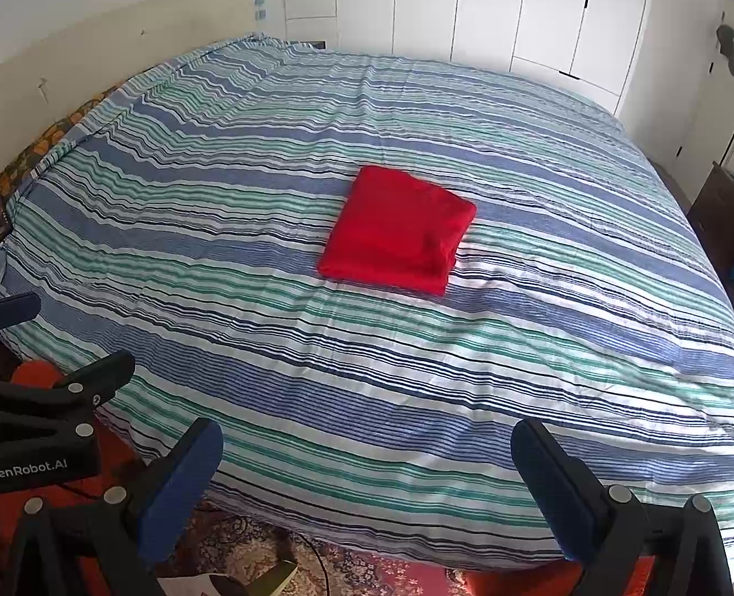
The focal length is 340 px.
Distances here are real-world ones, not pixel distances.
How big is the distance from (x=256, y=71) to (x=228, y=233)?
94.2cm

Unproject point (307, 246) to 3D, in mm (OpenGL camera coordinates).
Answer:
(-88, 76, -501)

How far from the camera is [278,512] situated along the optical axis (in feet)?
0.892

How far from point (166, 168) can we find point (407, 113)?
63.1 centimetres

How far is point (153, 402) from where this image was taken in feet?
1.071

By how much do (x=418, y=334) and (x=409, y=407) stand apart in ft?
0.307

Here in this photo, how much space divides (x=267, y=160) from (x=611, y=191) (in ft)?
2.571

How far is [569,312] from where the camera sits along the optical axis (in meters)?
0.419

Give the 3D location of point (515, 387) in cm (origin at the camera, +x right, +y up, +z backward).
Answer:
(16.8, -9.9, -35.2)

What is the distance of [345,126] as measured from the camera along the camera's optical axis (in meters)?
0.763

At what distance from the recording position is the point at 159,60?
820mm

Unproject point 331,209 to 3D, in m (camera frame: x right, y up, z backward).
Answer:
(-0.058, 0.148, -0.560)

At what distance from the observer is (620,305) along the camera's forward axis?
0.428 meters

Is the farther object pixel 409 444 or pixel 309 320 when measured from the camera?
pixel 309 320

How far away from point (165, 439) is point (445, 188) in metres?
0.583

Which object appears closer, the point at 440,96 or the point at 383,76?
the point at 440,96

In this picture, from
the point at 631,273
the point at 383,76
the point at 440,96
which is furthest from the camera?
the point at 383,76

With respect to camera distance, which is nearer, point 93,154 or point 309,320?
point 309,320

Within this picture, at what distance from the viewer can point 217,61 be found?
98.9 centimetres

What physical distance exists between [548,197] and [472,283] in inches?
11.83

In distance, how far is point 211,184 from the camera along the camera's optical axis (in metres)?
0.611

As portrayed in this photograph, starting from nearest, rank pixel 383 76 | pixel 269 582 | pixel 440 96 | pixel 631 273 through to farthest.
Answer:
pixel 269 582 < pixel 631 273 < pixel 440 96 < pixel 383 76

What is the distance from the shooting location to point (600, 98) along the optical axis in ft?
5.091
